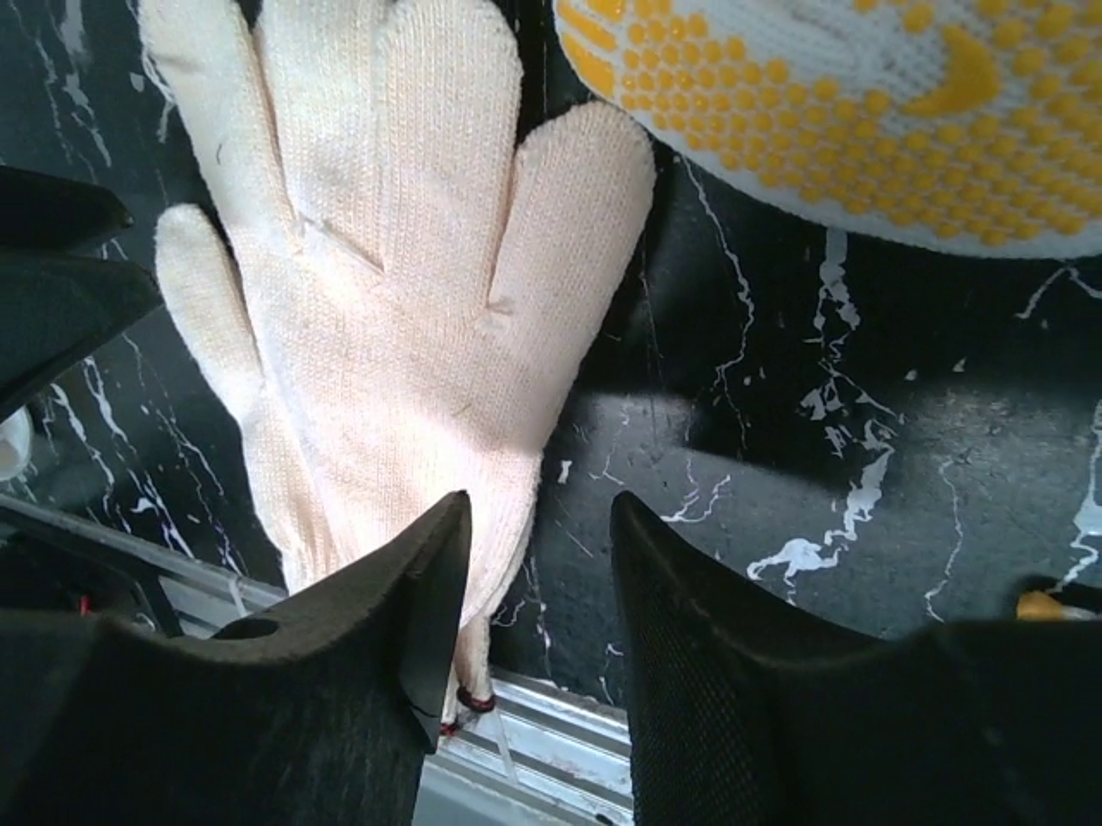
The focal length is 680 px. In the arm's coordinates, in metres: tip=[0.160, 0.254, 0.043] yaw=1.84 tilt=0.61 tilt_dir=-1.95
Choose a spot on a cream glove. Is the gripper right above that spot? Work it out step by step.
Cream glove: pixel (431, 267)
Going straight down, the gripper lands at: (601, 446)
Gap right in the picture ≈ -0.037 m
Gap up in the picture ≈ 0.046 m
Picture right, in the arm's axes = (cos(yaw), sin(yaw)) = (cos(1.84), sin(1.84)) = (-0.266, 0.964)
Picture up, in the arm's axes = (-sin(yaw), cos(yaw)) = (-0.964, -0.266)
Move = gap right * picture right + gap up * picture up = -0.037 * (-0.266, 0.964) + 0.046 * (-0.964, -0.266) = (-0.035, -0.048) m
New position = tip + move = (0.160, 0.254) + (-0.035, -0.048) = (0.125, 0.206) m
Distance to move = sqrt((-0.035)^2 + (-0.048)^2) = 0.059 m
Lined up (within 0.02 m)? 0.059 >= 0.02, so no
